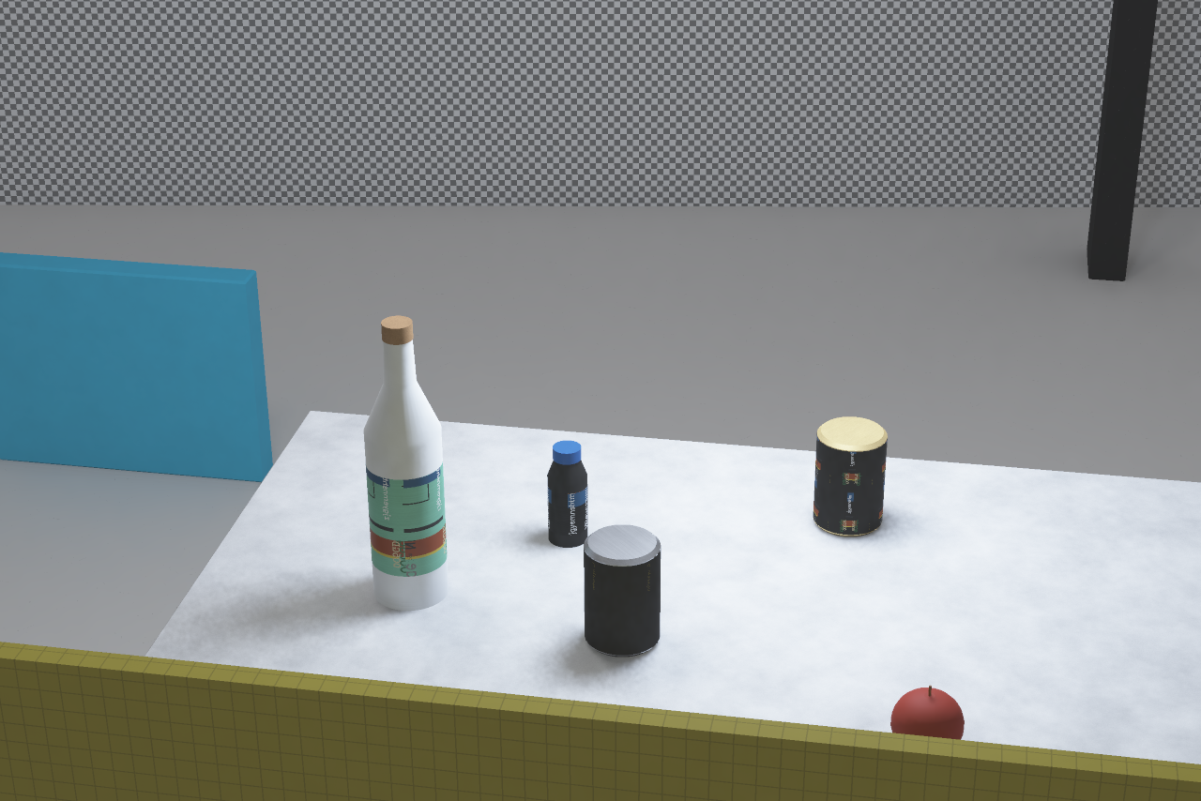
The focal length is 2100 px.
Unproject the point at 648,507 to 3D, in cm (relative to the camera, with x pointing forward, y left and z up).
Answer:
(228.8, -5.3, -11.7)

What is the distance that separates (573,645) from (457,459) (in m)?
0.408

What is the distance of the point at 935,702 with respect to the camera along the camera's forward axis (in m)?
1.857

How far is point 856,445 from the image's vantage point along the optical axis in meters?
2.181

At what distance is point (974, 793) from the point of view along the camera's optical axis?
1413 mm

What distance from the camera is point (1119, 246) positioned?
14.563ft

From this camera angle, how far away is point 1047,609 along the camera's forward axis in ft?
6.892

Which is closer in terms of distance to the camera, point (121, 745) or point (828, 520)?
point (121, 745)

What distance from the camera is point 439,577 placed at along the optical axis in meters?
2.107

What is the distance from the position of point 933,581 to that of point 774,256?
2.511m

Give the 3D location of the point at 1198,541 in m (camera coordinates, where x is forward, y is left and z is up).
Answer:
(2.217, -0.632, -0.149)

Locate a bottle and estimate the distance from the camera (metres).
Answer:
(405,482), 2.039 metres

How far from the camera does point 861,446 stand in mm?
2180

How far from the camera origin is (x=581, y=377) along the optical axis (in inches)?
160.43

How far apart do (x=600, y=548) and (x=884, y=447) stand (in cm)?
36.9

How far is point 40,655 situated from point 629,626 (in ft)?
2.148

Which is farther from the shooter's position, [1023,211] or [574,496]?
[1023,211]

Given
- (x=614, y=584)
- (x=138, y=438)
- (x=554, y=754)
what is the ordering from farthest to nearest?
(x=138, y=438), (x=614, y=584), (x=554, y=754)
